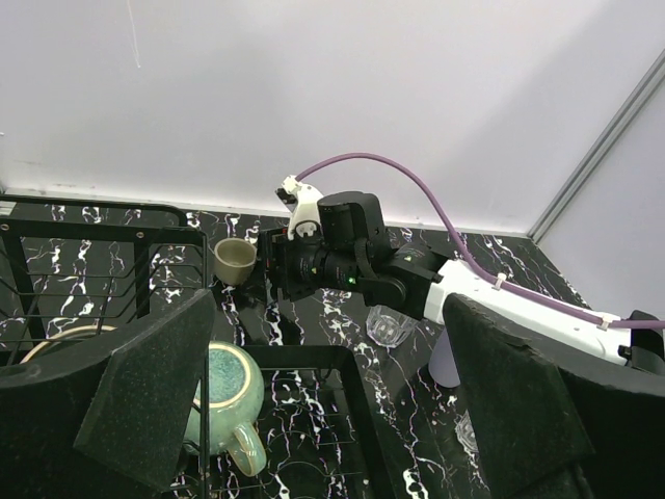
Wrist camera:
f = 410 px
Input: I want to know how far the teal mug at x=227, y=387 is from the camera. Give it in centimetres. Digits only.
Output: 39.6
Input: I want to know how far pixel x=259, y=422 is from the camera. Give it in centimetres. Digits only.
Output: 49.0
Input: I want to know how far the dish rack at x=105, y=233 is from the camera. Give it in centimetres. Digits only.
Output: 33.2
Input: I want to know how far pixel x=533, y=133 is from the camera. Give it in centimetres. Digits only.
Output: 85.8
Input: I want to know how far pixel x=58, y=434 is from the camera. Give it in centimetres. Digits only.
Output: 6.6
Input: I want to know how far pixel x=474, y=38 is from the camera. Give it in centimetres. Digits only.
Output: 69.3
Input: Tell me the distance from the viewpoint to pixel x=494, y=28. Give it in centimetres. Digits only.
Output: 68.8
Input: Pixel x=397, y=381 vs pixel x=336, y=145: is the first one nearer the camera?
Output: Yes.
